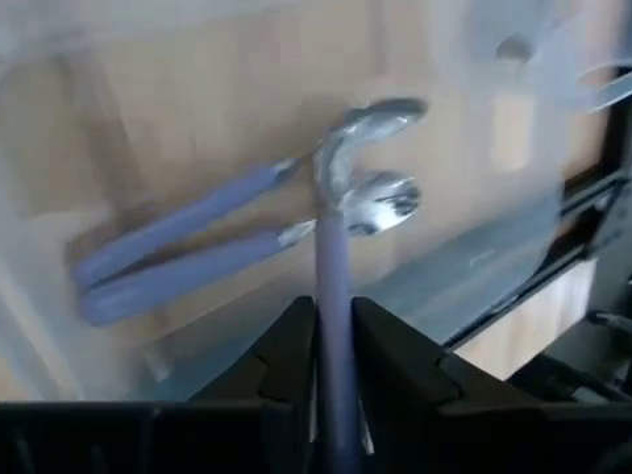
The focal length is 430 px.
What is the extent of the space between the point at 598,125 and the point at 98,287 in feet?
1.295

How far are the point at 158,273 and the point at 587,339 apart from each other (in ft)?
11.624

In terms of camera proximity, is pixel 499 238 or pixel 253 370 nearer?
pixel 253 370

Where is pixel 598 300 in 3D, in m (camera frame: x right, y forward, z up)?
(1.920, 2.976, -0.436)

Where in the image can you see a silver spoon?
(357, 132)

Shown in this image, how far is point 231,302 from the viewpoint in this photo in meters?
0.203

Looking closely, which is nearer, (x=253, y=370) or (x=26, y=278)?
(x=253, y=370)

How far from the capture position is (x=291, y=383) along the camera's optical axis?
0.206 ft

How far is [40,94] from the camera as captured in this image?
0.135m

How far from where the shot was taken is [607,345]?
130.36 inches

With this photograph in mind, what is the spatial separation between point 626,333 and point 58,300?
3.671m

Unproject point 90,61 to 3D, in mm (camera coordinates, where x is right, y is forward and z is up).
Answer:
(-76, 140, 59)

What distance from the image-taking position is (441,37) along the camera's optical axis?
23.0 cm

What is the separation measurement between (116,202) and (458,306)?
0.231 metres

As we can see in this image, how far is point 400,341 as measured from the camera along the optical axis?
80 millimetres

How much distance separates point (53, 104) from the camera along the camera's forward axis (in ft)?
0.453

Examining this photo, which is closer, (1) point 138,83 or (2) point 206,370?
(1) point 138,83

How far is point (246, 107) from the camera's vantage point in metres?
0.178
